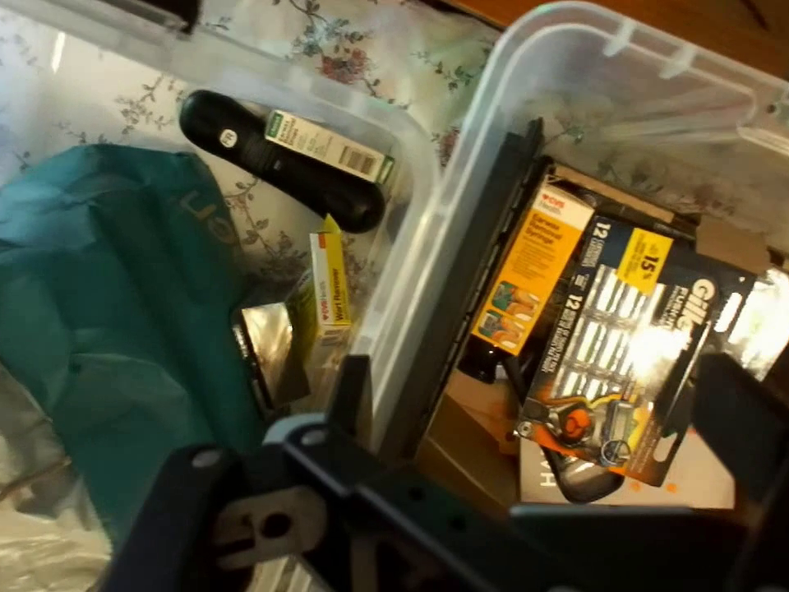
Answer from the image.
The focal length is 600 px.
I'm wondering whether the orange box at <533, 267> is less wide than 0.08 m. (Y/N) Y.
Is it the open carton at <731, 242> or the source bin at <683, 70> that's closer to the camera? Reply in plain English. Of the open carton at <731, 242> and the source bin at <683, 70>, the one in front from the camera's view is the source bin.
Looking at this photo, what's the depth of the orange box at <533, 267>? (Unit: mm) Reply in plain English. The estimated depth of the orange box at <533, 267> from the camera is 466 mm.
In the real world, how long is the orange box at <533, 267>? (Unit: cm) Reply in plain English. The span of the orange box at <533, 267> along its longest direction is 13.3 cm.
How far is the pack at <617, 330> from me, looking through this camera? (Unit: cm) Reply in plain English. Seen from the camera, the pack at <617, 330> lies at a depth of 49.2 cm.
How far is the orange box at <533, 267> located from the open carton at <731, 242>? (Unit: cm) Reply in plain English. Measured in 3D, the distance from the orange box at <533, 267> to the open carton at <731, 242> is 14.0 cm.
